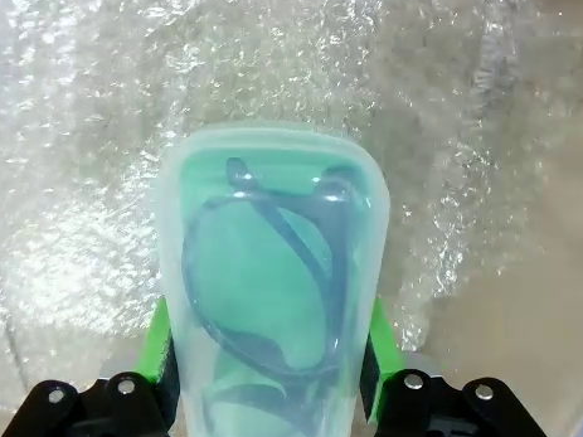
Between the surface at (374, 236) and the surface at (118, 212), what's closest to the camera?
surface at (374, 236)
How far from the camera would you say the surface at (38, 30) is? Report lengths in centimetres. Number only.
14.2
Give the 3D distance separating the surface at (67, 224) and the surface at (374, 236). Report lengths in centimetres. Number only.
13.1
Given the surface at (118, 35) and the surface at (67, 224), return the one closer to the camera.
surface at (118, 35)
